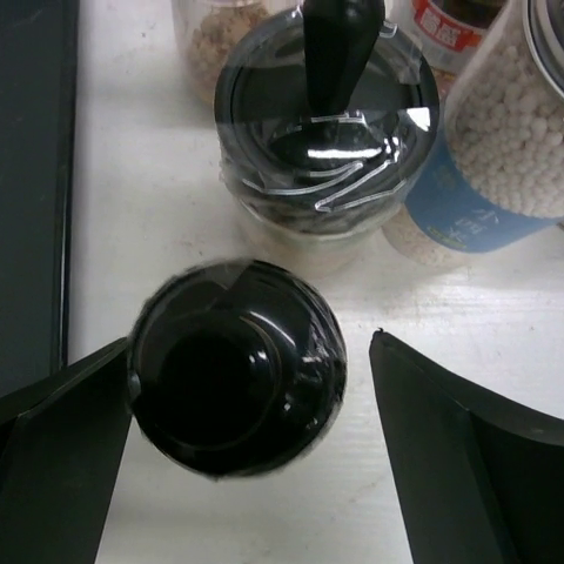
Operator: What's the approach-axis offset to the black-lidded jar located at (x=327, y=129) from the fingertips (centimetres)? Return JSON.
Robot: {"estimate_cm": 2.8}
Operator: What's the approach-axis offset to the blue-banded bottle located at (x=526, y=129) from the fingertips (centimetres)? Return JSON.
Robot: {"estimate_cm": 1.5}
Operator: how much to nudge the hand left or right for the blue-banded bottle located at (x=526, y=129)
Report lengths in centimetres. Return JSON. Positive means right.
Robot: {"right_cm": 6.5}
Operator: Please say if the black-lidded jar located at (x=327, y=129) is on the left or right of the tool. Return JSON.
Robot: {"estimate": "right"}
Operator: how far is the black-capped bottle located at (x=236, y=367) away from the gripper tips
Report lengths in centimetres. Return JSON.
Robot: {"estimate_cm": 5.0}
